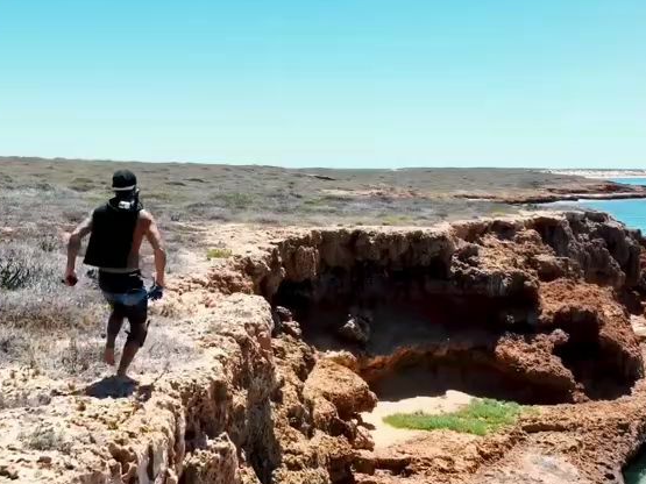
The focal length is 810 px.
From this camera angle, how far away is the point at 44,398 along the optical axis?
25.0 ft

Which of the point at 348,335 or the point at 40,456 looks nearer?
the point at 40,456

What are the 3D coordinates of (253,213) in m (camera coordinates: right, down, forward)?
(-2.39, -0.96, 27.34)

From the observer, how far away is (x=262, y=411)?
11699 mm

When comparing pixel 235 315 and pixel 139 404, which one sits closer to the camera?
pixel 139 404

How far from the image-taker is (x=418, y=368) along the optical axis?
23.4m

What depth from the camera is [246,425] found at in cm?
1076

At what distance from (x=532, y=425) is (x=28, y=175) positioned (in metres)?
37.1

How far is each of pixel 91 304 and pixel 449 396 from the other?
1292 cm

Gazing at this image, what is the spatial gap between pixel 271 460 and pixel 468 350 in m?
13.1

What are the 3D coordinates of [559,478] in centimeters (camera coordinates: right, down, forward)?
(447, 457, 1672)

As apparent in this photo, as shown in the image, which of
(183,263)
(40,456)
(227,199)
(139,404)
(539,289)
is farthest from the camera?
(227,199)

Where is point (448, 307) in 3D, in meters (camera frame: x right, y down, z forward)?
(3.52, 1.88, 24.20)

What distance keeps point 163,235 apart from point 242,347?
887 centimetres

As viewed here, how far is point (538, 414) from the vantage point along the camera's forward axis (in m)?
20.6

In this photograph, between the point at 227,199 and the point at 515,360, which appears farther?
the point at 227,199

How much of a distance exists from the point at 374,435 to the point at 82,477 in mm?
12713

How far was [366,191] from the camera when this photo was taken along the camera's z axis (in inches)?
2190

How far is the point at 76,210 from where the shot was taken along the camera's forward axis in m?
25.9

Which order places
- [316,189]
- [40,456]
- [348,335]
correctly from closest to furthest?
[40,456] < [348,335] < [316,189]

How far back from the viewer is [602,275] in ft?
106

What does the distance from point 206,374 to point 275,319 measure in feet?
29.4

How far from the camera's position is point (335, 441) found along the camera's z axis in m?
15.6
